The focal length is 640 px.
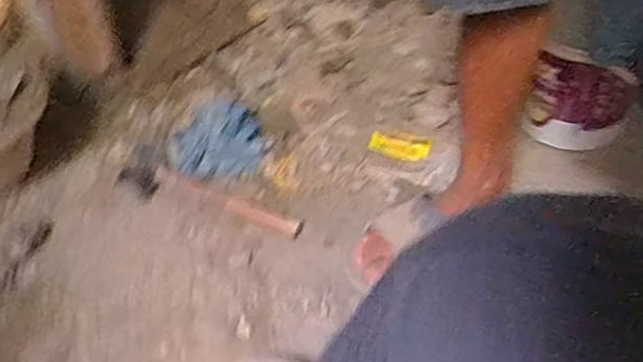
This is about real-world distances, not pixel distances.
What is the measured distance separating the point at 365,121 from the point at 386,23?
27.5 cm

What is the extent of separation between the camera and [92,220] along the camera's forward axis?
99.6 cm

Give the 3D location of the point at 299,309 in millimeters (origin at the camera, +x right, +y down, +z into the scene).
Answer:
(-31, 182, 906)

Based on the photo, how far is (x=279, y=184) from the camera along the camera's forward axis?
1047 millimetres

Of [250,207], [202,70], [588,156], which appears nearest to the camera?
[250,207]

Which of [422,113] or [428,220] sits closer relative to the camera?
[428,220]

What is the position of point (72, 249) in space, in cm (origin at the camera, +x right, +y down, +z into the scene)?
(-37.0, 10.2, 95.6)

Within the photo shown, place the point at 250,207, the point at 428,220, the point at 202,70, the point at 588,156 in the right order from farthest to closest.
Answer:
the point at 202,70, the point at 588,156, the point at 250,207, the point at 428,220

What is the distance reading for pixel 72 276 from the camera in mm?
923

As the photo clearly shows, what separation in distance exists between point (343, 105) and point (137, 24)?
0.41m

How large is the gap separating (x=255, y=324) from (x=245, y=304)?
0.110 ft

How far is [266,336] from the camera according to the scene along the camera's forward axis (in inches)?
34.18

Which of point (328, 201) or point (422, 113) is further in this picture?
point (422, 113)

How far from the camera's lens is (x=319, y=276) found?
3.120 feet

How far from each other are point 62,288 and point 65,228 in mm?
109

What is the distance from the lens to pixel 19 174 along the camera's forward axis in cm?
99.3

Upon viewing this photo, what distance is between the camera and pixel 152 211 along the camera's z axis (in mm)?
989

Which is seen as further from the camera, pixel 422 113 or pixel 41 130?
pixel 422 113

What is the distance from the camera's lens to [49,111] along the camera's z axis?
103.2 cm

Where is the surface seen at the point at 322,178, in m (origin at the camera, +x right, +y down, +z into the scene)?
(0.002, -0.003, 1.073)

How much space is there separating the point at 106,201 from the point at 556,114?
0.75 metres

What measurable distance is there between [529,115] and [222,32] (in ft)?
2.03

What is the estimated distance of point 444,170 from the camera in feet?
3.45
